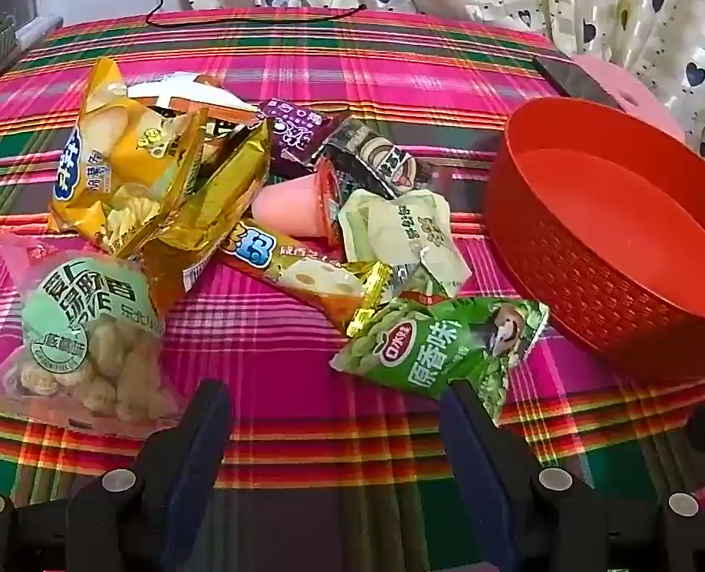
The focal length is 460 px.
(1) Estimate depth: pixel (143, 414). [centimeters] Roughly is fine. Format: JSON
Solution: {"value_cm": 16}
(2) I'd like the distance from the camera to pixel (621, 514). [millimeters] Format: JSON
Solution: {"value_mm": 68}
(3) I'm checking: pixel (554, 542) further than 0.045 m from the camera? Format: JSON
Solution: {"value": true}
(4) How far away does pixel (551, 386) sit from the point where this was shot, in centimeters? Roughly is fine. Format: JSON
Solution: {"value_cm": 20}
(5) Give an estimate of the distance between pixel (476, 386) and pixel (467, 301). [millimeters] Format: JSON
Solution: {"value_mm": 38}
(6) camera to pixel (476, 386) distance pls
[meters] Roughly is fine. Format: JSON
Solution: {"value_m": 0.19}
